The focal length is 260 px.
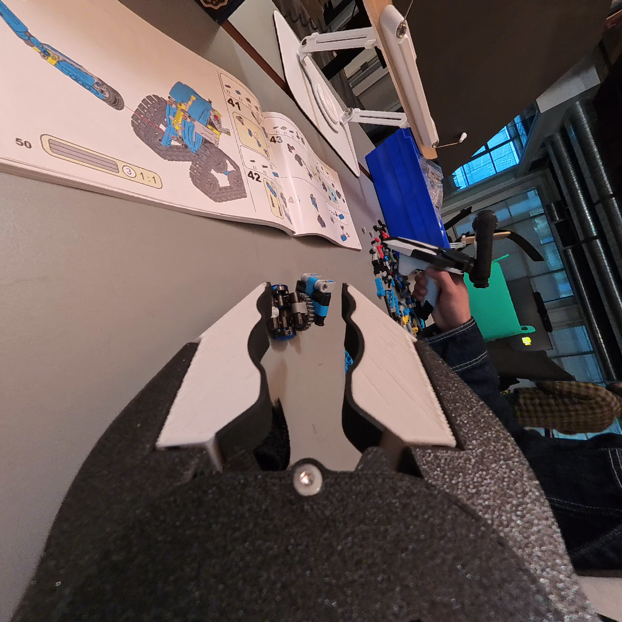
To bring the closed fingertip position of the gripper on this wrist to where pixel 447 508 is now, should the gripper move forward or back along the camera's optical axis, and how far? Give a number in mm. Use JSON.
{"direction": "back", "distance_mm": 105}

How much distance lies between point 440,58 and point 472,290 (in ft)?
4.238

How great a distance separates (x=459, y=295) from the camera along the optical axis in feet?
1.530

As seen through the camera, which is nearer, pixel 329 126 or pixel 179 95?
pixel 179 95

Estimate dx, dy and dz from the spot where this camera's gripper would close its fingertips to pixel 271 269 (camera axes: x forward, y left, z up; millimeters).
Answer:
(57, 31, 19)

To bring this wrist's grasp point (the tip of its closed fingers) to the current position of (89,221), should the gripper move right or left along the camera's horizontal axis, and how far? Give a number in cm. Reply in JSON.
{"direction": "left", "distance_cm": 9.6}

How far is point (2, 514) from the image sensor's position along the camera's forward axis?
7.5cm

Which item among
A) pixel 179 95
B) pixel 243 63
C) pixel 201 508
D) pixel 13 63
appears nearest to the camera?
pixel 201 508

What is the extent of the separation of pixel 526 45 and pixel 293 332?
542 mm

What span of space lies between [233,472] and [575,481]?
0.475 meters

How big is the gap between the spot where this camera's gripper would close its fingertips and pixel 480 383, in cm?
43.0

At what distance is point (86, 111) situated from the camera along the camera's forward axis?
0.402ft

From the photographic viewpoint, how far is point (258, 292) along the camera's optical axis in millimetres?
122

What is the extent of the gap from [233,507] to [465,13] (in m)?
0.490

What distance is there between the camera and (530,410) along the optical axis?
1376mm

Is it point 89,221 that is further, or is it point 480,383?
point 480,383

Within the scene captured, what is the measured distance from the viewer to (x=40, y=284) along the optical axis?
0.312ft

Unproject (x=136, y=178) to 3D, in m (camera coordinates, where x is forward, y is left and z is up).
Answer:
(0.134, 0.089, 0.068)

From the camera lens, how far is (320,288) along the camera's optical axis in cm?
18.8

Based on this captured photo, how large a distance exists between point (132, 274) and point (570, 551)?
1.598ft

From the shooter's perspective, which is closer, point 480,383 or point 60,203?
point 60,203

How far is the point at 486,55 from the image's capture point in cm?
35.5

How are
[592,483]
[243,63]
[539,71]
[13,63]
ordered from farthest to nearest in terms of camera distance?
[539,71] → [592,483] → [243,63] → [13,63]

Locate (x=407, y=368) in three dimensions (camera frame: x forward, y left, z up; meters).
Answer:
(0.082, -0.030, -0.018)

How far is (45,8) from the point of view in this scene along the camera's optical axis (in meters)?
0.120

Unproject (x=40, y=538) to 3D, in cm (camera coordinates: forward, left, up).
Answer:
(8.0, 8.3, -7.0)

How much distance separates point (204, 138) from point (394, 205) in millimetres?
499
